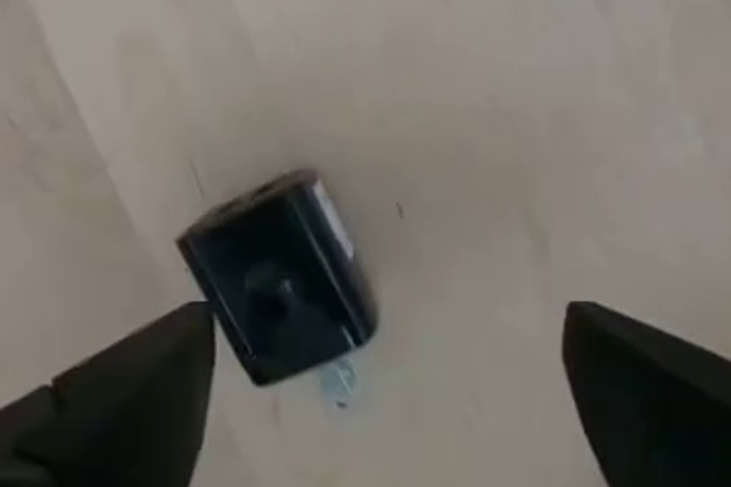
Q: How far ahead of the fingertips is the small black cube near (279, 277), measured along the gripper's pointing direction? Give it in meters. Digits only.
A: 0.036
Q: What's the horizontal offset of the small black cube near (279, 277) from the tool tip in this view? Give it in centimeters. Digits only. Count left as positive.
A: 2.0
